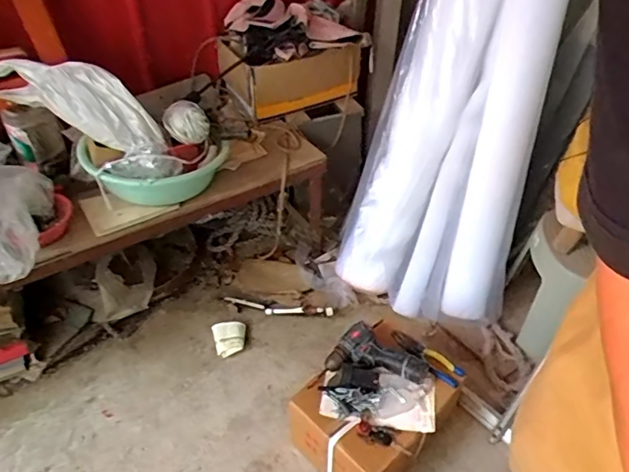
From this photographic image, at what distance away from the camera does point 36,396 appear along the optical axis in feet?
4.597

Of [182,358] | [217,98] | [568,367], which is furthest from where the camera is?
[217,98]

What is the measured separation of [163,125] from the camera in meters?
1.368

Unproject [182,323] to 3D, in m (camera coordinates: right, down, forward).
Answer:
(-0.394, 0.262, 1.554)

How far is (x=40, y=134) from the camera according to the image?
1414 millimetres

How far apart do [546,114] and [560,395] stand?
0.992m

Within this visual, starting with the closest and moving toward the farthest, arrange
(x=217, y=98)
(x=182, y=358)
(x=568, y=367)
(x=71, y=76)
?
(x=568, y=367), (x=71, y=76), (x=182, y=358), (x=217, y=98)

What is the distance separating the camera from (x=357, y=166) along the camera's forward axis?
1.853 meters

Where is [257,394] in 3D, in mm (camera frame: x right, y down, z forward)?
(-151, 419, 1373)

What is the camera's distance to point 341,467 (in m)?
1.092

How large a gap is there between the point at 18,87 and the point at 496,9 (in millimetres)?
1270

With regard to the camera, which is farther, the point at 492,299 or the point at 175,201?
the point at 492,299

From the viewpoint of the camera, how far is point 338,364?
118.1cm

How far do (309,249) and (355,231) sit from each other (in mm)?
221

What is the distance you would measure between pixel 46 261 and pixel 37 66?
0.538 meters

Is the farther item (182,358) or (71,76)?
(182,358)

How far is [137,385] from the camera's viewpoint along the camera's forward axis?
140.4cm

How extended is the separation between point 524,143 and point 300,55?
0.682 m

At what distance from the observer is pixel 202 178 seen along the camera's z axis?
1300 millimetres

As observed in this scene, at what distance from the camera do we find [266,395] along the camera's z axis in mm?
1372

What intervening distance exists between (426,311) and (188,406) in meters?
0.703

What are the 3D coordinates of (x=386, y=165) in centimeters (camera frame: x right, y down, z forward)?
(20.8, -20.4, 150.3)

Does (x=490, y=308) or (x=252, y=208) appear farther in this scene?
(x=252, y=208)
